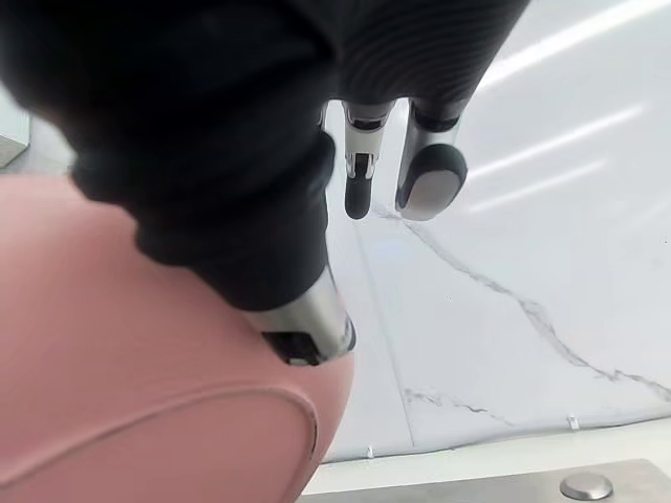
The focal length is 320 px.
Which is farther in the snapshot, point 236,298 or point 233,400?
point 233,400

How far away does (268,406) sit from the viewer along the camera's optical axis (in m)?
0.113

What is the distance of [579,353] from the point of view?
0.323 m

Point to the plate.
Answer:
(125, 347)

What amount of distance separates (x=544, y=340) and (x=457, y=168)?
1.096ft

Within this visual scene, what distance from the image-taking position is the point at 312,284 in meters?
0.074

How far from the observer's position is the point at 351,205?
0.556ft

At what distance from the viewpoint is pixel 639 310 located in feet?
1.015

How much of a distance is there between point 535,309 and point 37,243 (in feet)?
1.349

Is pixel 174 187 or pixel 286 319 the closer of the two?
pixel 174 187

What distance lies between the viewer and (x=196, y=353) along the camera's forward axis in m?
0.075

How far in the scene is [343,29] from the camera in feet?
0.164

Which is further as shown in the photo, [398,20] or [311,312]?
[311,312]

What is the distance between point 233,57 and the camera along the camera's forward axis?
0.143 feet

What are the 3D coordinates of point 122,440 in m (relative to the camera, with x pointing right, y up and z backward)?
(-0.048, -0.041, -0.073)

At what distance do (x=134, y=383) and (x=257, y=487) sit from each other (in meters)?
0.091

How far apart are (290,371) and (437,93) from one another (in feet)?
0.305

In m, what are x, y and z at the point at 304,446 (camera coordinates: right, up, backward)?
(-0.009, -0.075, -0.130)
